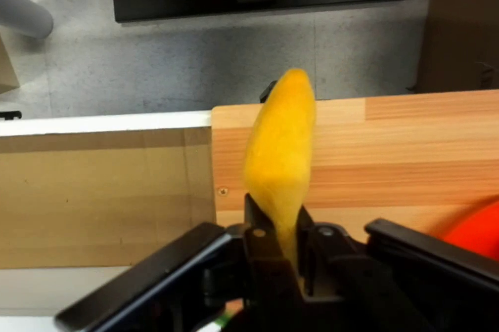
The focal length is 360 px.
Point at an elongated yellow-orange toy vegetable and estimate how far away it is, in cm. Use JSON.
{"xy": [277, 173], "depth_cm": 15.2}
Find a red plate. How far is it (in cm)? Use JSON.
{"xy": [483, 235], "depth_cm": 25.2}
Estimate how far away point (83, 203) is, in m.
0.39
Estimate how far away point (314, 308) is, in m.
0.09
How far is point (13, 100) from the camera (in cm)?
91.6
